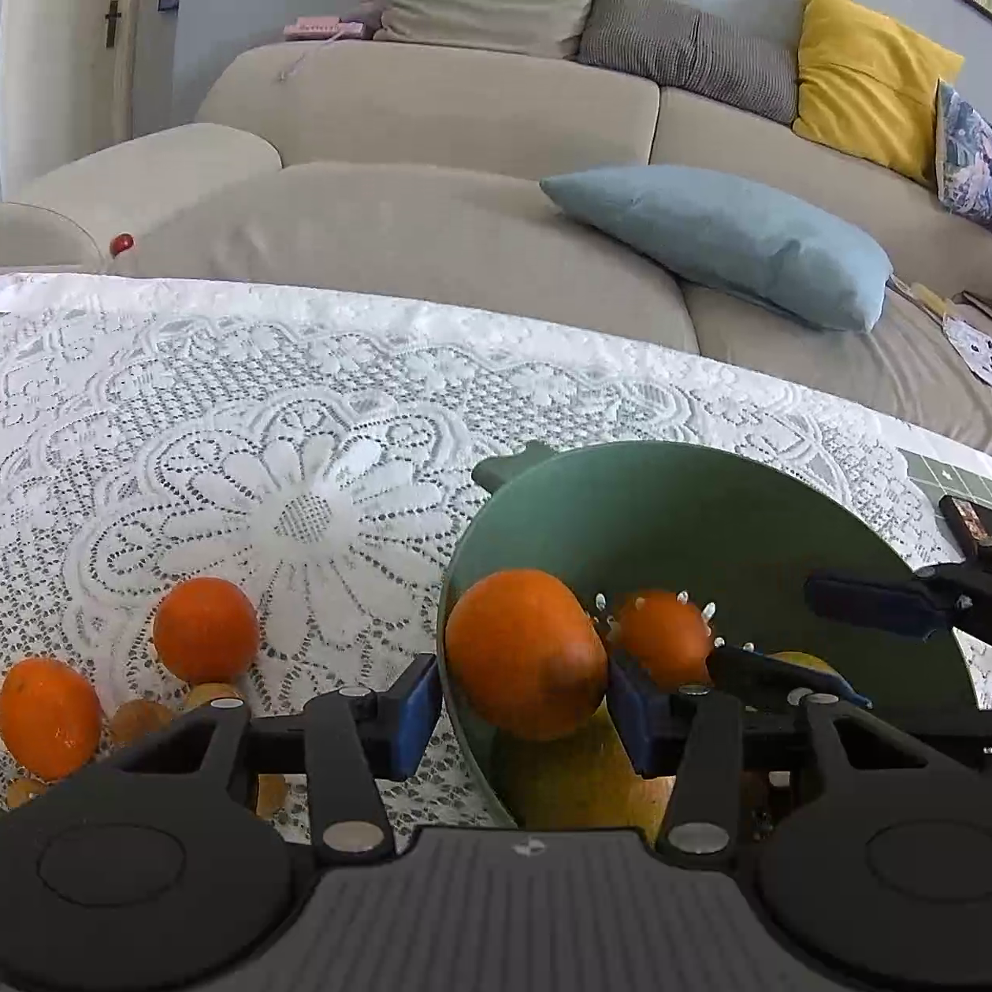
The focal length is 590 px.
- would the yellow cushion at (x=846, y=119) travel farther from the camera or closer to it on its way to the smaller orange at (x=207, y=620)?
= closer
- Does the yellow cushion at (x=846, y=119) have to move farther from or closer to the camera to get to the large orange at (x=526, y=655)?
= closer
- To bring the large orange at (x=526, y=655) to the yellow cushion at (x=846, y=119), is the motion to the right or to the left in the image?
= right
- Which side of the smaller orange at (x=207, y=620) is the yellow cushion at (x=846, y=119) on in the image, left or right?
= right
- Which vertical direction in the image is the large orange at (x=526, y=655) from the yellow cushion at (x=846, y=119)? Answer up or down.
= down
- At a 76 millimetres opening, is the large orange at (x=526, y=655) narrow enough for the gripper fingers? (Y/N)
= Y
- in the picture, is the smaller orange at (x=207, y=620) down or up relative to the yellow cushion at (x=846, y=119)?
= down
